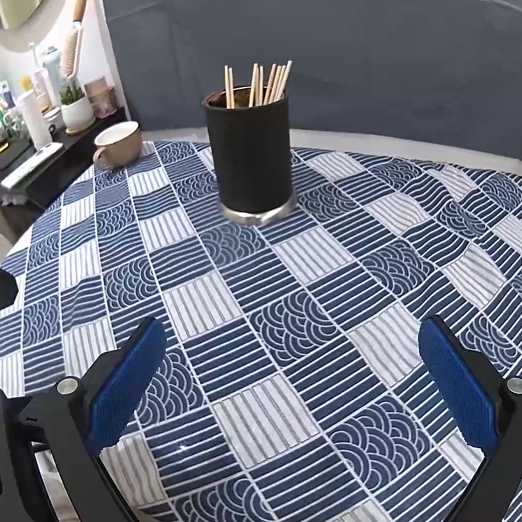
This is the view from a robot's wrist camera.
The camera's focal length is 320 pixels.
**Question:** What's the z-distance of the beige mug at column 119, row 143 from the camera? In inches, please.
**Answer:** 21.1 inches.

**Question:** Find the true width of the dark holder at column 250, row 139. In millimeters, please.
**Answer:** 100 millimeters.

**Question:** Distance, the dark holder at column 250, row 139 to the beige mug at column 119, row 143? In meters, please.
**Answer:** 0.341 meters.

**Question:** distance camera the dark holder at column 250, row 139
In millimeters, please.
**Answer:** 356 millimeters.

